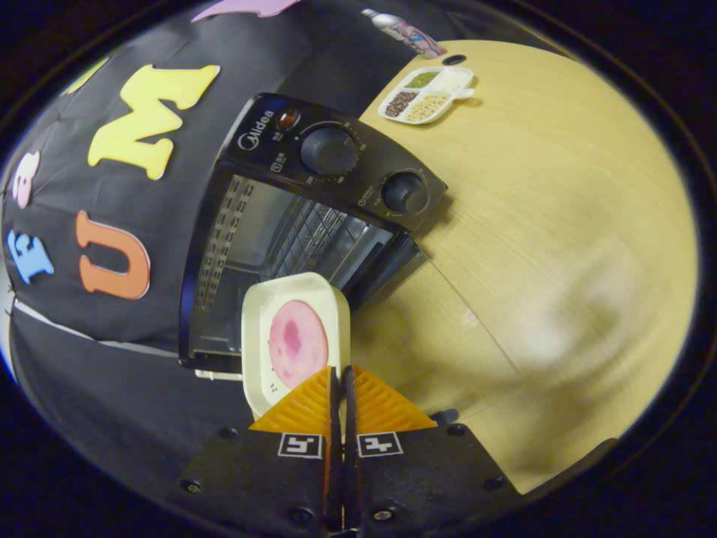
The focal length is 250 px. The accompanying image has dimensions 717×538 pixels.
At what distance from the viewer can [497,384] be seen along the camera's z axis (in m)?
0.153

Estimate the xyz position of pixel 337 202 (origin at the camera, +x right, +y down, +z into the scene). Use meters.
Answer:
(-0.015, -0.059, 0.180)

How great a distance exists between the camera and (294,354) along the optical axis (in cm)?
18.1

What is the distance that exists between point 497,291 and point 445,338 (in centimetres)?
6.8

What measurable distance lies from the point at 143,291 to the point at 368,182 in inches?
32.05

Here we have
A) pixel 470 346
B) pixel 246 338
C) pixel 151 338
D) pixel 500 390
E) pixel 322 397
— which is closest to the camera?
pixel 322 397

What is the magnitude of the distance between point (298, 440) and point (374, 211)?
0.186 meters

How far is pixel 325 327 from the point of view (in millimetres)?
170

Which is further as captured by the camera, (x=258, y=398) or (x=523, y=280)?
(x=258, y=398)

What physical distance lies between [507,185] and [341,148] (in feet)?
0.515

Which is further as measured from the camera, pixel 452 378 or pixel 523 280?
pixel 452 378

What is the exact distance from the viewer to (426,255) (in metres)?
0.244

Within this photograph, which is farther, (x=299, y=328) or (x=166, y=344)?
(x=166, y=344)

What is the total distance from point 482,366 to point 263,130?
254mm

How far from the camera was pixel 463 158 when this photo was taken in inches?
8.81

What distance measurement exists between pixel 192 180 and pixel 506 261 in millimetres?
655

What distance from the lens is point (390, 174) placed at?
175mm

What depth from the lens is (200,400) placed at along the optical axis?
0.672 metres

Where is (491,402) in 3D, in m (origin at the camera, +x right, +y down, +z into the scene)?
(0.114, 0.124, 0.150)

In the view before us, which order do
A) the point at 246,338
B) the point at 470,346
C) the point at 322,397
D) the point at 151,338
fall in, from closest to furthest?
1. the point at 322,397
2. the point at 470,346
3. the point at 246,338
4. the point at 151,338

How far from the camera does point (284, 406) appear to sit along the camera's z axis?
91mm

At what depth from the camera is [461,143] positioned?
0.226m

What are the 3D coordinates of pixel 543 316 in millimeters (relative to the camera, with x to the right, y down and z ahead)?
(143, 40, 142)
